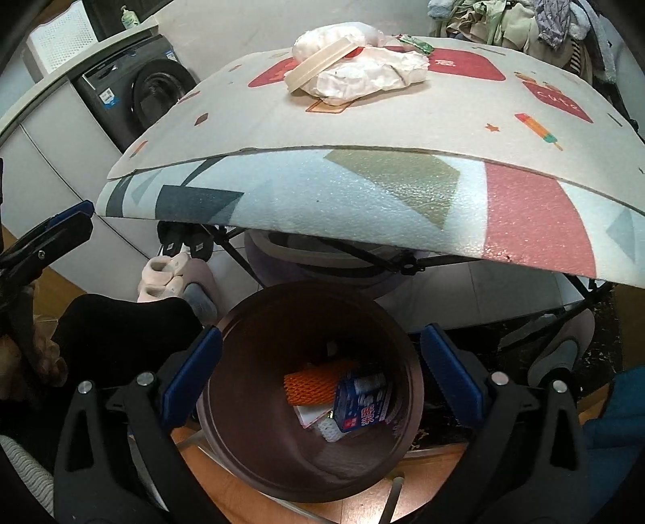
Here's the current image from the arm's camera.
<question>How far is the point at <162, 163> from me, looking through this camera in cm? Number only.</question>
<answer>23.5</answer>
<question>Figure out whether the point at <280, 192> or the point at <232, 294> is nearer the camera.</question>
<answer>point at <280, 192></answer>
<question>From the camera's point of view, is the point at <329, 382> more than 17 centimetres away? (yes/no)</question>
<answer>yes</answer>
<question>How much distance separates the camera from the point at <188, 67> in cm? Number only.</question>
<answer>89.9</answer>
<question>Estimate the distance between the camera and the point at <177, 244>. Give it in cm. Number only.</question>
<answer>86.4</answer>
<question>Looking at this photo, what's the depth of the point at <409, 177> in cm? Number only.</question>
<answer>13.0</answer>
